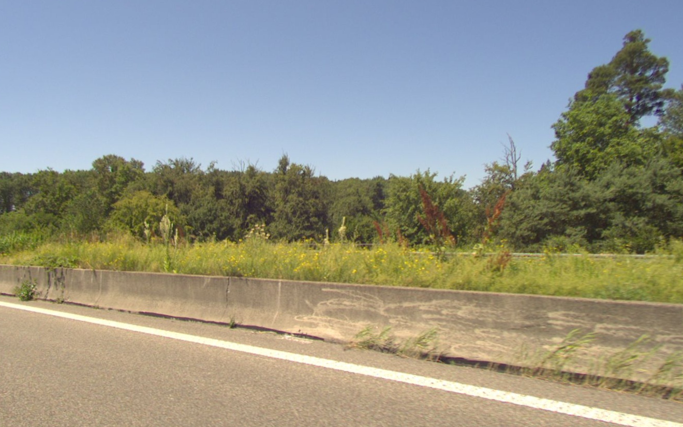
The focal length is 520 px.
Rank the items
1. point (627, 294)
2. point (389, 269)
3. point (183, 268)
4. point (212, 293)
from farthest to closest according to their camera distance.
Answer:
point (183, 268) → point (212, 293) → point (389, 269) → point (627, 294)

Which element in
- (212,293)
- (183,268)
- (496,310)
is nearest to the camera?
(496,310)

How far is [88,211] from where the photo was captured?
7430 cm

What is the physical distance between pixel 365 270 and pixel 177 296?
369 cm

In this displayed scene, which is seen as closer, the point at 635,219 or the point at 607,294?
the point at 607,294

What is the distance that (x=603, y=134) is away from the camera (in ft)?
150

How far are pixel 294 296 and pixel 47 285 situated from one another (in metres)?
7.58

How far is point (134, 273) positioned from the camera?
9.95m

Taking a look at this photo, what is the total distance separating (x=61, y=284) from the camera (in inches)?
450

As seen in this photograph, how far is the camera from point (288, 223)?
259 ft

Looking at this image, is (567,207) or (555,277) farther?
(567,207)

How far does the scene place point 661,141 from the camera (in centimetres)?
4419

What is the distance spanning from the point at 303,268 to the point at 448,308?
2.43 metres

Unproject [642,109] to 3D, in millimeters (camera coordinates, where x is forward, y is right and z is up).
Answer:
(51648, 27254, 9117)

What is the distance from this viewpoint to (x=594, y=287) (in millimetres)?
6067

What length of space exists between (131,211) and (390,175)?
3048 cm

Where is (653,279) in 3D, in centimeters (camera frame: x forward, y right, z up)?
(595, 330, -70)

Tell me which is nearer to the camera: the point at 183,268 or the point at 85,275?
the point at 183,268

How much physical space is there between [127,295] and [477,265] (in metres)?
6.74

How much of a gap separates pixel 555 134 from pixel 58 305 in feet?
157

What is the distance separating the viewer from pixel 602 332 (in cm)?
553

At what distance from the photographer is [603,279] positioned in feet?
19.7

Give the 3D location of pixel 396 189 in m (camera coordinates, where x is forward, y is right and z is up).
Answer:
(34.60, 3.50, 1.51)
